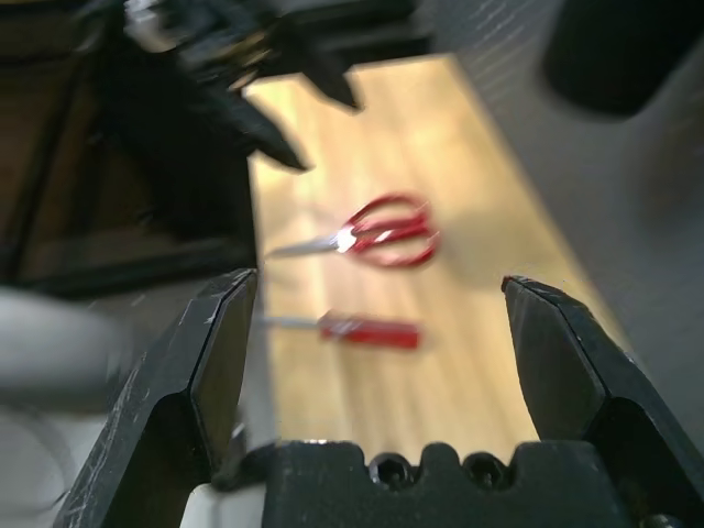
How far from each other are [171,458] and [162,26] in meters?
0.247

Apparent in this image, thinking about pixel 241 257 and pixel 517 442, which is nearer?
pixel 517 442

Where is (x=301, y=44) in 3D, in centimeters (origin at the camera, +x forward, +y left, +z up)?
(28.9, 2.9, 14.8)

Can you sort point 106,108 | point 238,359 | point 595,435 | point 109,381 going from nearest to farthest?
point 595,435
point 238,359
point 109,381
point 106,108

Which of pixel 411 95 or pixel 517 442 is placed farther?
pixel 411 95

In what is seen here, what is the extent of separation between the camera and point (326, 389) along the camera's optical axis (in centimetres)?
35.1

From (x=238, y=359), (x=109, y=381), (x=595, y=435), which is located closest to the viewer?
(x=595, y=435)

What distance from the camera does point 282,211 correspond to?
18.25 inches

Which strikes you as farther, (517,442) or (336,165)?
(336,165)

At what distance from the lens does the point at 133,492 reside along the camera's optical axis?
67 mm

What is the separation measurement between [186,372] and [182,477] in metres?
0.021

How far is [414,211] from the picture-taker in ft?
1.508

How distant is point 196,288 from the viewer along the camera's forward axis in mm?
1139

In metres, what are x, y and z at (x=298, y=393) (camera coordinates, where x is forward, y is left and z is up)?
(0.350, 0.037, -0.103)

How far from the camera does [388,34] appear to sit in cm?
90.4

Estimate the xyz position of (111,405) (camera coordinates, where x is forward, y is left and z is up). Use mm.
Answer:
(428, 231, -139)

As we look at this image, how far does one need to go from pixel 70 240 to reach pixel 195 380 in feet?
4.516

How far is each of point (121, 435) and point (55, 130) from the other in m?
1.853

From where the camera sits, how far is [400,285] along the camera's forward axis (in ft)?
1.336

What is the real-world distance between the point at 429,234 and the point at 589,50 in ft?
0.812

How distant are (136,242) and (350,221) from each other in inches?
38.23

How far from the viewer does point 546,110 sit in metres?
0.416

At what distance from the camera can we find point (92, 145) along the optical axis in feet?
4.866
